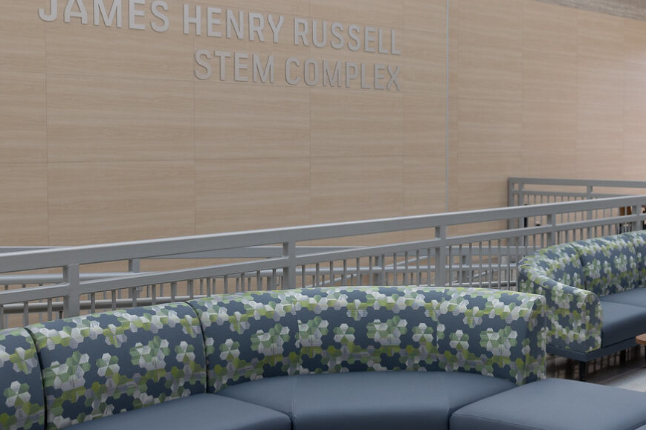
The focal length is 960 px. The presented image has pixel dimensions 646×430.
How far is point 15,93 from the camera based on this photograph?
745 cm

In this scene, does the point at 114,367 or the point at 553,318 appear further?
the point at 553,318

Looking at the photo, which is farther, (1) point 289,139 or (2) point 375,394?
(1) point 289,139

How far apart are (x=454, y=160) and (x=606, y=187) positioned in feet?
9.88

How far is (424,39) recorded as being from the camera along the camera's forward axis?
10.6 metres

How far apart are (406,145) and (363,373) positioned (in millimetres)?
5812

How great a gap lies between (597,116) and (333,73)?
5.45 meters

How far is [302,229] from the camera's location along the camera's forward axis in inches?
205

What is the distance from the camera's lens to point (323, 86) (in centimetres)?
949

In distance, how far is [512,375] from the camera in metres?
4.61

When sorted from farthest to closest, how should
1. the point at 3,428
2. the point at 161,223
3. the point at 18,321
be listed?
the point at 161,223
the point at 18,321
the point at 3,428

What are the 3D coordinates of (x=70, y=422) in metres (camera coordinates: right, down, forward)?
(-1.01, 0.85, 4.20)

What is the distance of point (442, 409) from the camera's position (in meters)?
4.22

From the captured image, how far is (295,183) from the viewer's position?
933 cm

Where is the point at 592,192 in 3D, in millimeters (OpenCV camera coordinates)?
(3333, -274, 11588)

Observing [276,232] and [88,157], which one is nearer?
[276,232]

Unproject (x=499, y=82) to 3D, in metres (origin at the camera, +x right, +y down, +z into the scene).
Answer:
(2.20, -1.66, 11.74)

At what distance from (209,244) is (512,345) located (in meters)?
1.58

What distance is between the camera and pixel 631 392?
423 centimetres

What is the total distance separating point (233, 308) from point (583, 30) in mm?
9750

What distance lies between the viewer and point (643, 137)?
47.0ft

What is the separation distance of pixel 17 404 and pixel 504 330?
2153 millimetres

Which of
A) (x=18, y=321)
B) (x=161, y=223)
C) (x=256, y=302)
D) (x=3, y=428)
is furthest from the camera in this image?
(x=161, y=223)
